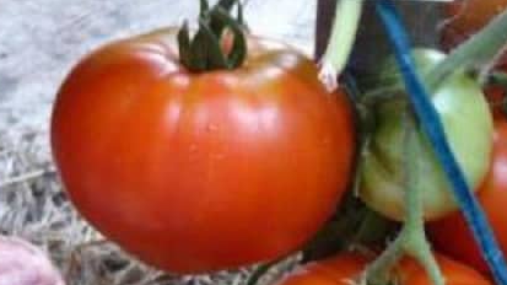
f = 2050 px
Input: How wide does the hand have to open to take the ripe red tomato at (200, 152)? Tell me briefly.
Output: Best guess: 9.8cm.
Input: The green unripe tomato at (431, 176) width? Tell me briefly.
Output: The green unripe tomato at (431, 176): about 4.3cm.
Input: What depth would a depth sensor at the camera report for the ripe red tomato at (200, 152)? Answer in a sentence.
Output: Its depth is about 65.7cm.
